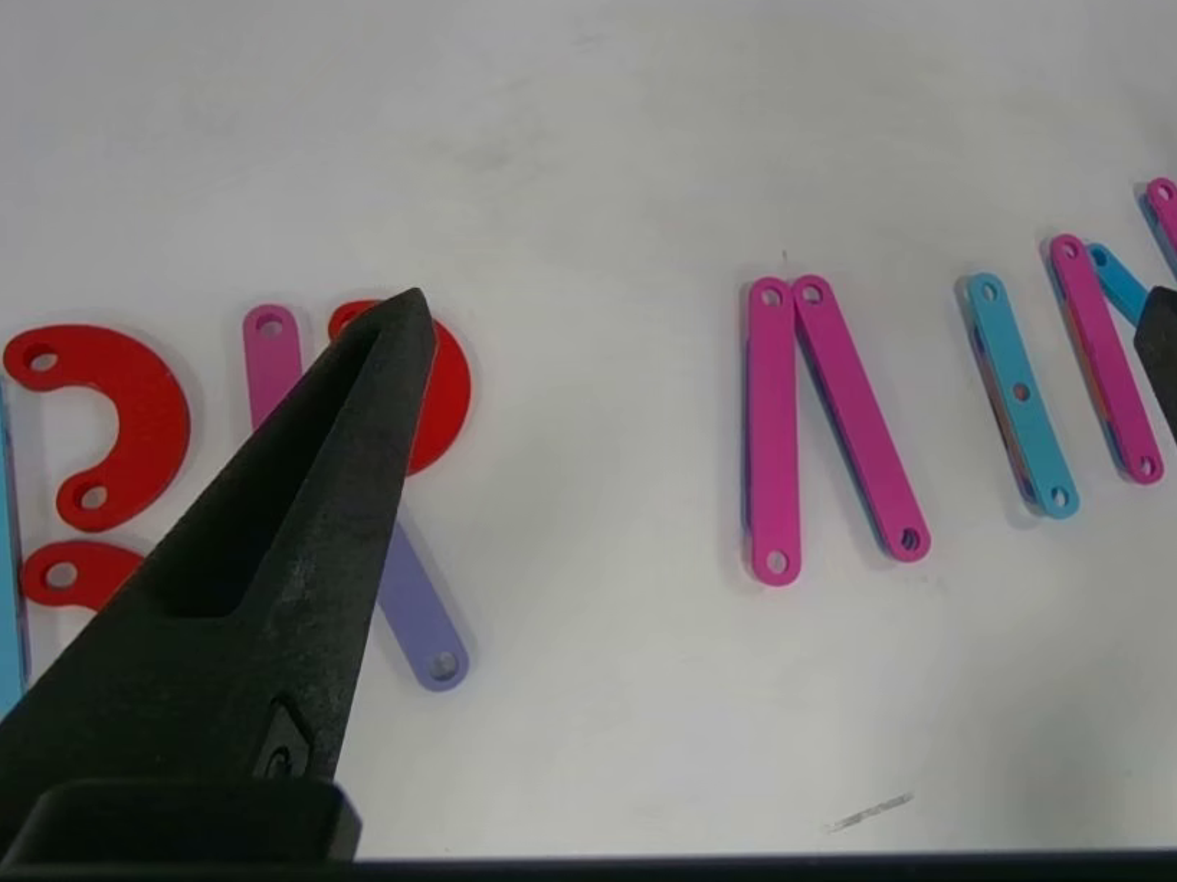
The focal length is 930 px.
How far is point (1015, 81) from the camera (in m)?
0.507
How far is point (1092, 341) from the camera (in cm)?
45.0
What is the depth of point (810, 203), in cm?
43.5
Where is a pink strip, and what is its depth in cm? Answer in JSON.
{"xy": [868, 445], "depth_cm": 38.9}
